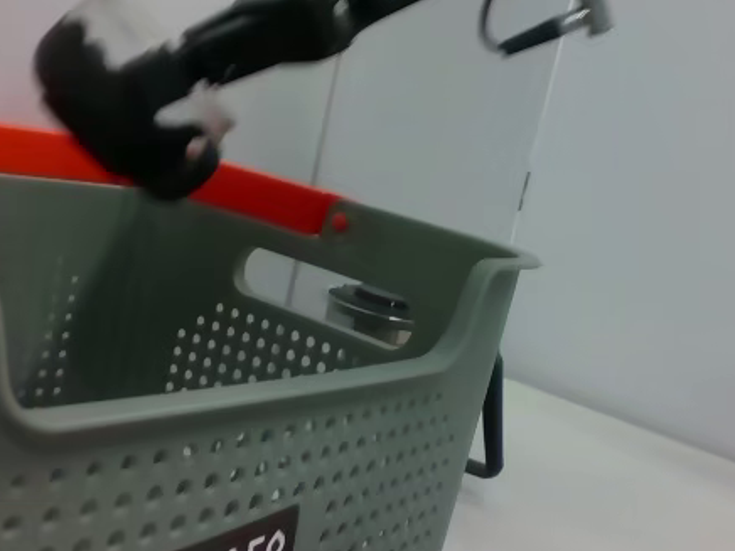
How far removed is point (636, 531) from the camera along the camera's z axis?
0.686 metres

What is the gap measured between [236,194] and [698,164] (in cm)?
54.6

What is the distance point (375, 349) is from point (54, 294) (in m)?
0.172

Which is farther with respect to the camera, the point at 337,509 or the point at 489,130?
the point at 489,130

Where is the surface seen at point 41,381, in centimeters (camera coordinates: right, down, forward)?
(-17.1, 5.6, 54.1)

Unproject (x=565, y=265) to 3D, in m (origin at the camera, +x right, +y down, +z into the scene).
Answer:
(0.195, -0.010, 1.013)

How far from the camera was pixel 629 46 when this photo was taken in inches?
38.58

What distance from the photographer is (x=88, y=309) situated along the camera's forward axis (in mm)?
551

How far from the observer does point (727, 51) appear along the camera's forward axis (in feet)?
3.045

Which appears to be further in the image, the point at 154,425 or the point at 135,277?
the point at 135,277

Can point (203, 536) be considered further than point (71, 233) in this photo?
No

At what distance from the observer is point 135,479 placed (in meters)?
0.264

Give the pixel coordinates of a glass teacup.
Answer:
(91, 29)

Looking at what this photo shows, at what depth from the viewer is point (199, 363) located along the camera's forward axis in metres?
0.554

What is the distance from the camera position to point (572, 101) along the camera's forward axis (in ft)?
3.327

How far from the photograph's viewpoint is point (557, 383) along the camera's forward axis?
1.010 meters

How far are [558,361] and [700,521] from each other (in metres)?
0.297

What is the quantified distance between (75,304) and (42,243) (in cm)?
4.1
